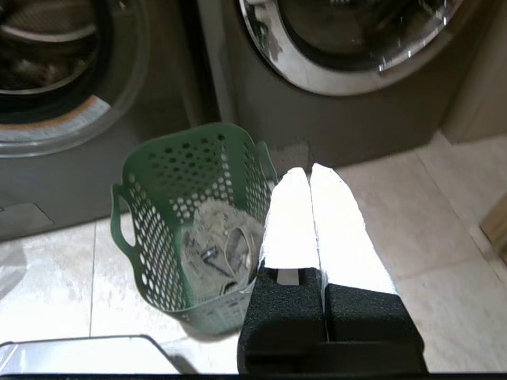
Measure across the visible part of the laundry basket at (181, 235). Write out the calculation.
Actual size: about 40.3 cm
Opposite edges: (164, 312), (208, 124)
Apparent size = sqrt((208 - 164)^2 + (312 - 124)^2) = 193 px
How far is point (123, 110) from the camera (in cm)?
74.4
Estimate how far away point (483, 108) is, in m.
1.00
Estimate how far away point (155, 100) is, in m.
0.76
